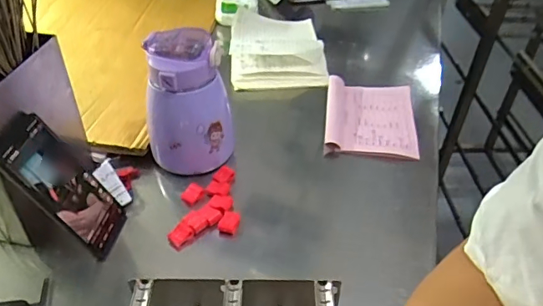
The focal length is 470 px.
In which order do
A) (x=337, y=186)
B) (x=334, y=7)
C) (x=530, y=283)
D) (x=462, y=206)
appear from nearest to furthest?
(x=530, y=283) < (x=334, y=7) < (x=337, y=186) < (x=462, y=206)

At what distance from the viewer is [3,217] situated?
53.9 centimetres

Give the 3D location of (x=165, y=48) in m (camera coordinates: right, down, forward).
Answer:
(-0.130, -0.129, 0.585)

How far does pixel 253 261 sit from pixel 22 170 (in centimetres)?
100.8

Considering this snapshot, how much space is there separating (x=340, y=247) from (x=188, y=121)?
99.1 centimetres

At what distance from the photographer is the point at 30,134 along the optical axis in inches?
20.03

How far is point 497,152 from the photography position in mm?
1880

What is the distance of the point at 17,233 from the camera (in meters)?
0.556

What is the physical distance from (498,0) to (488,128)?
2.670 feet

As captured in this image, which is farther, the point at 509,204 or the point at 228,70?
the point at 228,70

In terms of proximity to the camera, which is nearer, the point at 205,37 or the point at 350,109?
the point at 205,37

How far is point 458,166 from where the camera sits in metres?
1.871

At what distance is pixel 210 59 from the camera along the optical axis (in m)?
0.587

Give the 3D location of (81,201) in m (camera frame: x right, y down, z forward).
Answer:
(-0.217, 0.055, 0.543)

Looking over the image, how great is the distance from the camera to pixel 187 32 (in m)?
0.605

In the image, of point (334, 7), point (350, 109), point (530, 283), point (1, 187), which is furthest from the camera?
point (334, 7)

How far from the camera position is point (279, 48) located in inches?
34.30

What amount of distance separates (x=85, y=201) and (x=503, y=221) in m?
0.440

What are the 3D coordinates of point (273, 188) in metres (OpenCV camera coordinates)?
(0.006, 0.097, 1.297)

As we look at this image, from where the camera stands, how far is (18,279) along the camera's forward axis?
611mm

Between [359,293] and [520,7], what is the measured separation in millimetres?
1009

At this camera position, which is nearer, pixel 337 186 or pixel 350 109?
pixel 350 109

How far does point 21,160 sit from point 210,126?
0.222 metres
